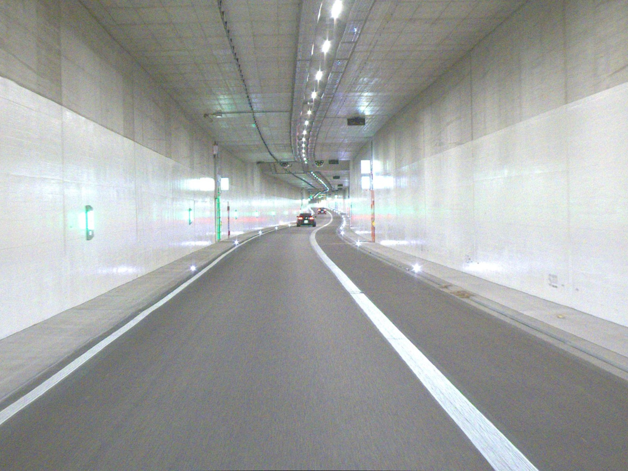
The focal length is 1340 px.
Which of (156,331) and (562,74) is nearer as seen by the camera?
(156,331)

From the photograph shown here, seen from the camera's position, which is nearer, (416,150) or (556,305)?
(556,305)

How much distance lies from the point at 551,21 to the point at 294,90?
18.4m

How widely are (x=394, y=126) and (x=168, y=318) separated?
38671 mm

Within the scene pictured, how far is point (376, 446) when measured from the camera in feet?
28.1

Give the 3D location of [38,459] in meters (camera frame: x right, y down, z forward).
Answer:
(-1.64, 1.33, 8.00)

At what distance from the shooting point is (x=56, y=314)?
18074 millimetres

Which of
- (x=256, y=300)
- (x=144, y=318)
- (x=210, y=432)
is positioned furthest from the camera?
(x=256, y=300)

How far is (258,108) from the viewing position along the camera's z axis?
4673 centimetres

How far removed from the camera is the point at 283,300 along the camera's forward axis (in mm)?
22296

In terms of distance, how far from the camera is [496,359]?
45.0ft

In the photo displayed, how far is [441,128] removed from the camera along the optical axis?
127 ft

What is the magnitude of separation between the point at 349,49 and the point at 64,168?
10513 mm

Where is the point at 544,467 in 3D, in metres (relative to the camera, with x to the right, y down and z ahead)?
(1.36, 1.35, 7.92)

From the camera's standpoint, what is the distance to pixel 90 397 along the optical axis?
35.3 feet

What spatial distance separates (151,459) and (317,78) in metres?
26.7

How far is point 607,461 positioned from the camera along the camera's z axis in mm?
8183

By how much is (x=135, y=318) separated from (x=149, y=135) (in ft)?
42.3

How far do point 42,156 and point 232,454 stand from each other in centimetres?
992

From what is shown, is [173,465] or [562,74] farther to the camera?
[562,74]

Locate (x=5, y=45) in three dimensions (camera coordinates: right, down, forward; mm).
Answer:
(-3494, -2135, 15199)

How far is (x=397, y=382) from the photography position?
1192 cm

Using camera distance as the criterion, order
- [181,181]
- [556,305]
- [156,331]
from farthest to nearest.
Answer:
[181,181] → [556,305] → [156,331]
